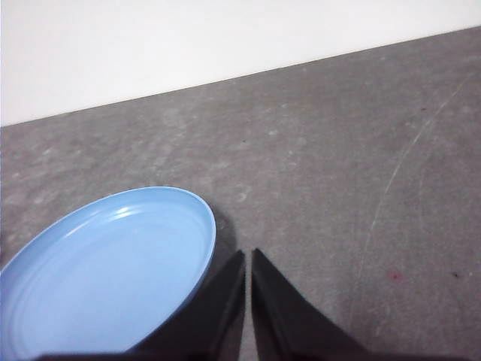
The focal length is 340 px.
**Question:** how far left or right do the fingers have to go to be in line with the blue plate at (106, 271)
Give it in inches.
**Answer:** left 5.0

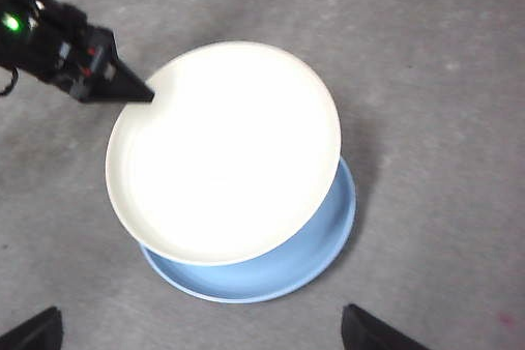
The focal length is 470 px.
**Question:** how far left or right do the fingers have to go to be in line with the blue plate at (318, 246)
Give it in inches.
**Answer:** right 4.0

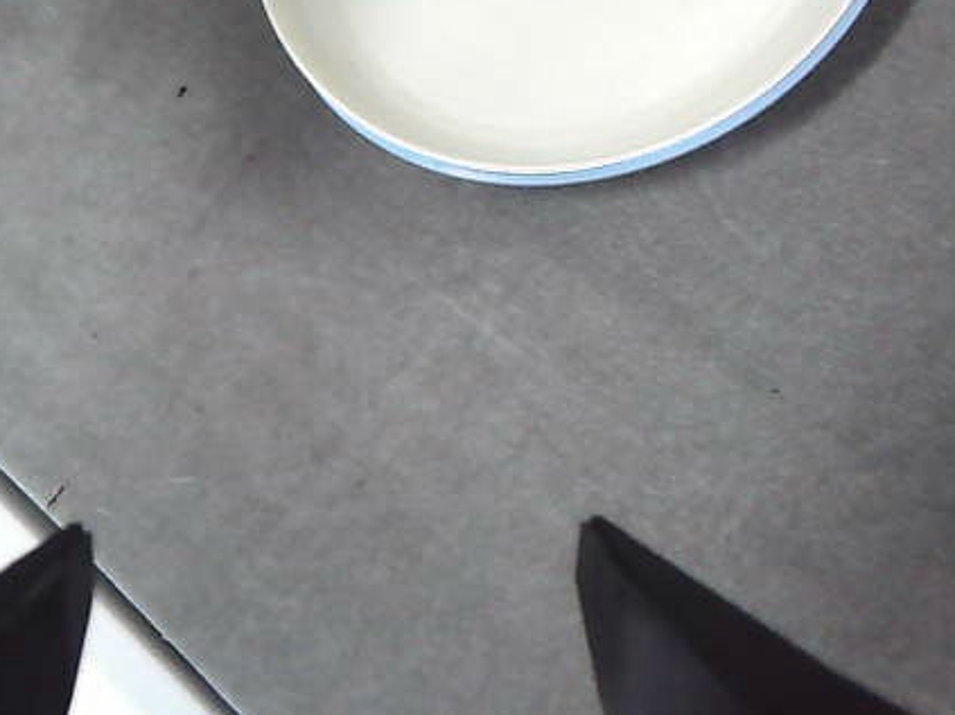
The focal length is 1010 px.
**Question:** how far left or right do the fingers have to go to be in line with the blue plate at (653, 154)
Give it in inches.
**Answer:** right 3.8

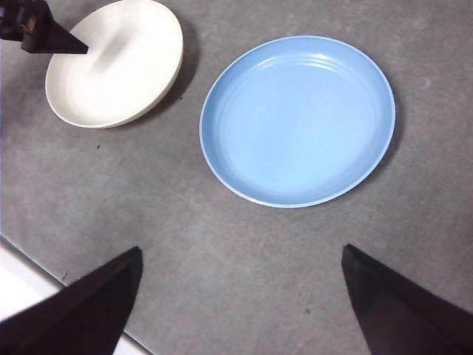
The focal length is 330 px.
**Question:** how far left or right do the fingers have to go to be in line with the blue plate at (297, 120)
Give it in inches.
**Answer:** right 2.4

